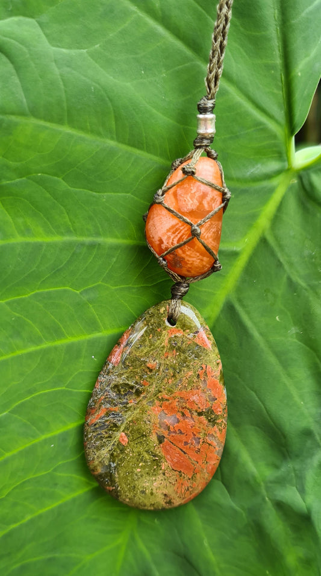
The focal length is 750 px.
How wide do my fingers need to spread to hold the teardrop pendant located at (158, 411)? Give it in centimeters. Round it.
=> About 3 cm.
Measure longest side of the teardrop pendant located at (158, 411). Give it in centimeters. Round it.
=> Roughly 5 cm.
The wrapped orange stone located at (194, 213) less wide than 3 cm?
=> yes
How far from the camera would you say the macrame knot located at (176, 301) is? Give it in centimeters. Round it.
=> It's about 17 cm away.
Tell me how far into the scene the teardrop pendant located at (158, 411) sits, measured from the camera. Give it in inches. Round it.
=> That's 7 in.
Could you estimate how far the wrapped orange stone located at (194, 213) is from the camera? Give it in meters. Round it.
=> It's about 0.16 m away.
